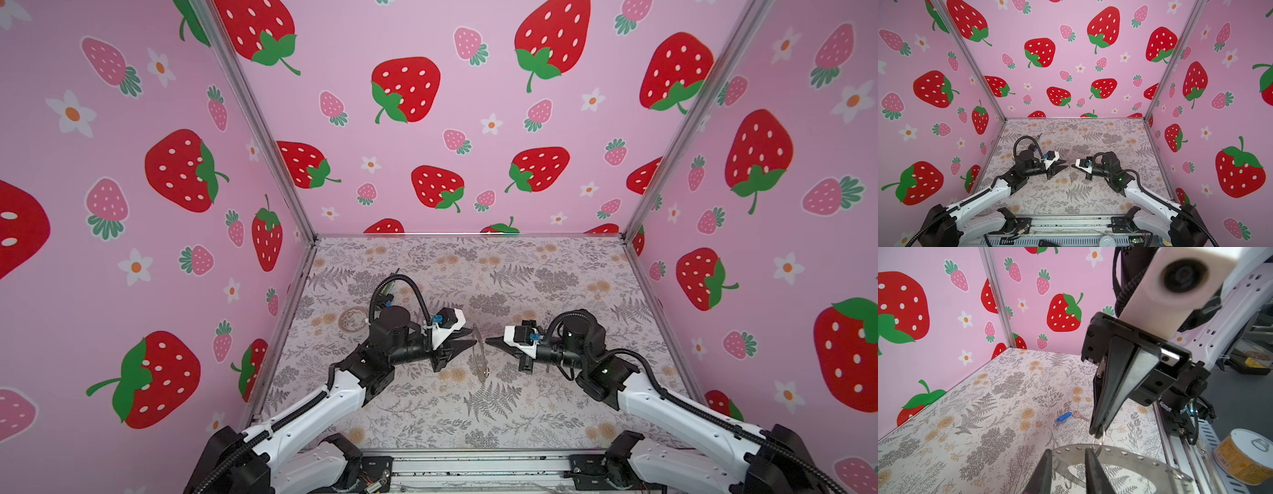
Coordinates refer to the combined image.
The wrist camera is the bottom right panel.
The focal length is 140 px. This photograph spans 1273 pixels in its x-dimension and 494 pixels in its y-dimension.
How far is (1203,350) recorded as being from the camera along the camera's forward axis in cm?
31.5

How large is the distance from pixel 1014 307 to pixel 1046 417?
59.1 cm

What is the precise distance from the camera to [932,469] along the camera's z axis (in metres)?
0.308

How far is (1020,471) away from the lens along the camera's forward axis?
30.1 cm

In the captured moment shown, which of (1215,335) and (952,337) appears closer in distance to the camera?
(1215,335)

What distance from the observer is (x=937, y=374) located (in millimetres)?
501

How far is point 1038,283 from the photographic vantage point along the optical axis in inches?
24.68

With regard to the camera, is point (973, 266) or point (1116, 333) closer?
point (1116, 333)

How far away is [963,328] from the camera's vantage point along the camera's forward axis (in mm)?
571

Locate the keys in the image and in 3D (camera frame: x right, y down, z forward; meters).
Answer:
[1065, 416], at (-0.012, 0.108, 0.400)

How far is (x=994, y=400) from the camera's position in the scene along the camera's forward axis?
1.542ft

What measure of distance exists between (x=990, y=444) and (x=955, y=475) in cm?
8.0

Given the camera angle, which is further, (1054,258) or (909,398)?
(1054,258)

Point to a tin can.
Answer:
(1241, 457)

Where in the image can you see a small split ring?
(1100,436)

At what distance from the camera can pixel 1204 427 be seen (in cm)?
36.5

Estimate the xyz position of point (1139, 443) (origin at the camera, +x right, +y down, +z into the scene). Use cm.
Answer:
(17.3, 15.5, 33.9)

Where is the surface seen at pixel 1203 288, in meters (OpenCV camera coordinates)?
(0.076, -0.047, 0.079)

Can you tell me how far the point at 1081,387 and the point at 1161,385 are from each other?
1.187 ft

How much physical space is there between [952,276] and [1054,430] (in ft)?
2.091
